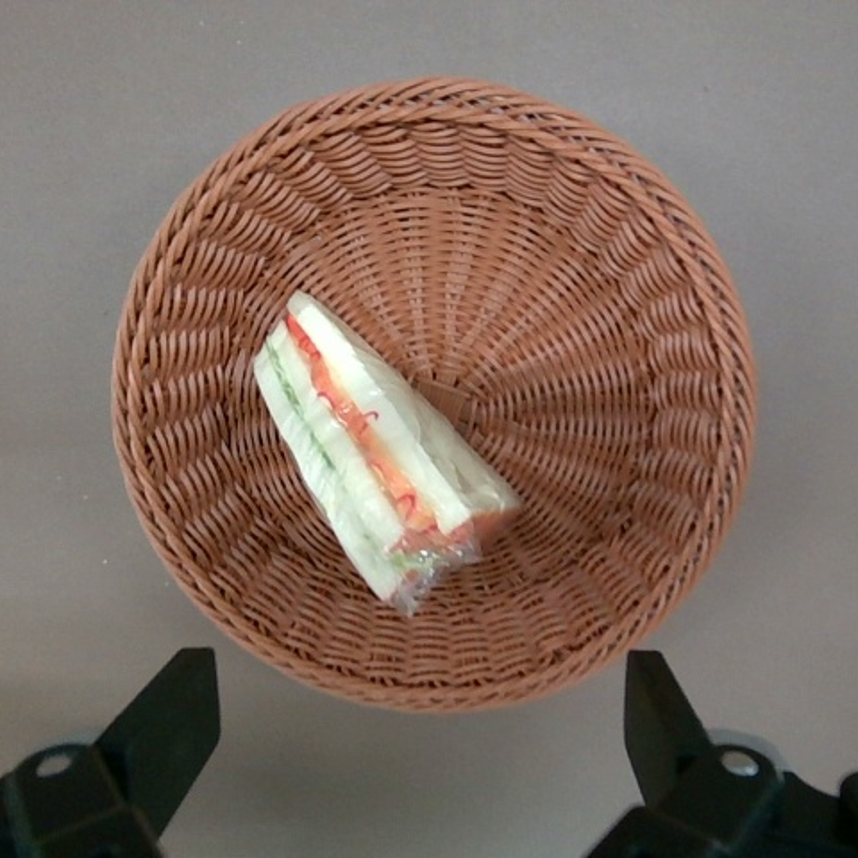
* **width across the basket at (653, 267) (centimetres):** 29.0
* **which farther the sandwich at (376, 454) vs the basket at (653, 267):** basket
* **point-to-point distance the basket at (653, 267)–the sandwich at (376, 454) (centimetres):** 15.2
